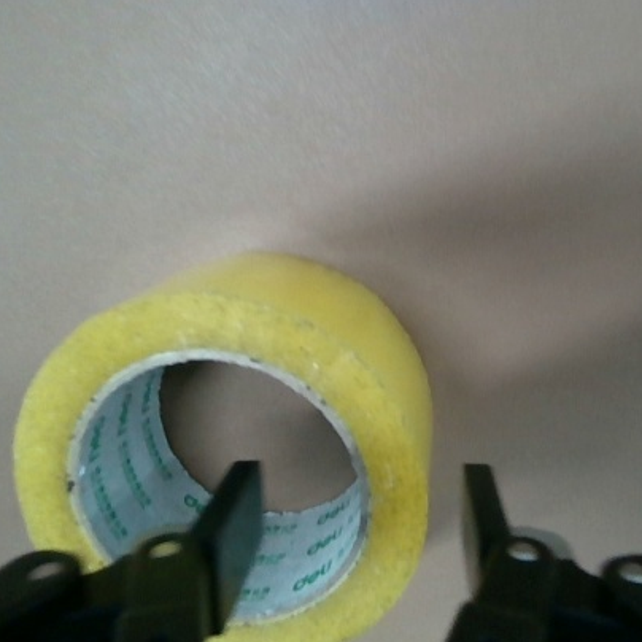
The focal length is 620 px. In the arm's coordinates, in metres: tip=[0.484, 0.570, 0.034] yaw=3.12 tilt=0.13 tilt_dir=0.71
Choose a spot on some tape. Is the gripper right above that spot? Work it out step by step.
Tape: at (104, 483)
Where the gripper would land: (365, 496)
Offset right in the picture ≈ -0.072 m
Offset up in the picture ≈ 0.001 m
Picture right, in the arm's axes = (cos(yaw), sin(yaw)) = (cos(3.12), sin(3.12)) = (-1.000, 0.022)
Picture up, in the arm's axes = (-sin(yaw), cos(yaw)) = (-0.022, -1.000)
Move = offset right · picture right + offset up · picture up = -0.072 · (-1.000, 0.022) + 0.001 · (-0.022, -1.000) = (0.072, -0.003) m
New position = tip + move = (0.484, 0.570) + (0.072, -0.003) = (0.556, 0.567) m
Length of the move = √(0.072² + (-0.003)²) = 0.072 m
Lined up (within 0.02 m)? 0.072 ≥ 0.02, so no
